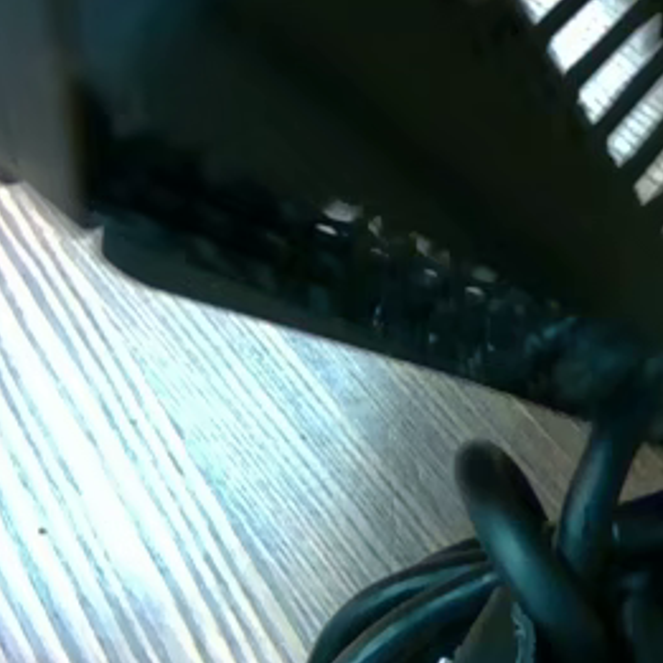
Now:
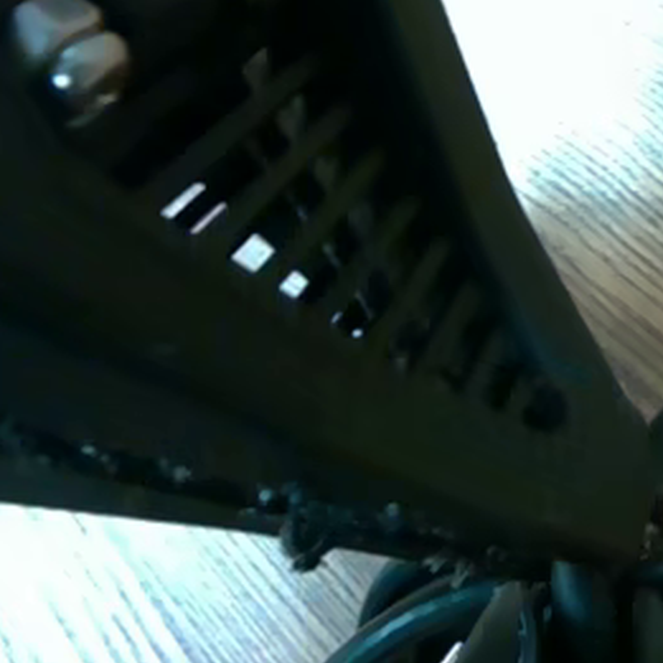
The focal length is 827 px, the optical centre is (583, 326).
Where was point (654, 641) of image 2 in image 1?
on the gripper
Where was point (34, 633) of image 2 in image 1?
[127, 567]
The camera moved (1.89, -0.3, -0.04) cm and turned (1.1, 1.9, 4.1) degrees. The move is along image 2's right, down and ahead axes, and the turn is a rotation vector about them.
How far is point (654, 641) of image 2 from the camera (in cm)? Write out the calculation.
In image 1: it moves with the camera, so can't triangulate
Depth ≈ 7.7 cm
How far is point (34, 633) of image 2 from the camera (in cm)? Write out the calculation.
In image 1: (127, 567)
Lens distortion: too large to triangulate
Depth ≈ 20.3 cm
